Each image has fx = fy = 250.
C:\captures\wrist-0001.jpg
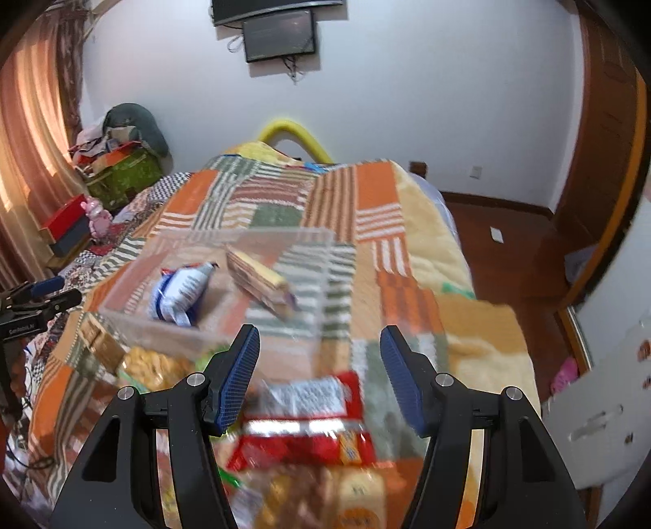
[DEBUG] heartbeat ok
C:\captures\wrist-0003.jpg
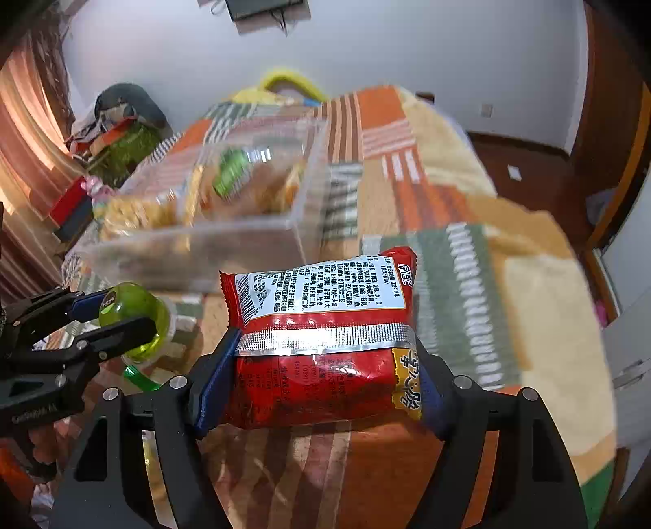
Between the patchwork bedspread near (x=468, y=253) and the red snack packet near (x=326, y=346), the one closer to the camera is the red snack packet.
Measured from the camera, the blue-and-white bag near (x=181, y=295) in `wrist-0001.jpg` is 0.25 m away.
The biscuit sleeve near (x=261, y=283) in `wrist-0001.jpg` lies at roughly 0.27 m from the camera.
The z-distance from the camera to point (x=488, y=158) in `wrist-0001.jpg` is 1.29 m.
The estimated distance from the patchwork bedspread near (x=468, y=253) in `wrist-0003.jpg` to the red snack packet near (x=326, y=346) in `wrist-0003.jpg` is 0.13 m.
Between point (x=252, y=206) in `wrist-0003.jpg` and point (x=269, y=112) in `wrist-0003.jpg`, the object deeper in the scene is point (x=269, y=112) in `wrist-0003.jpg`.
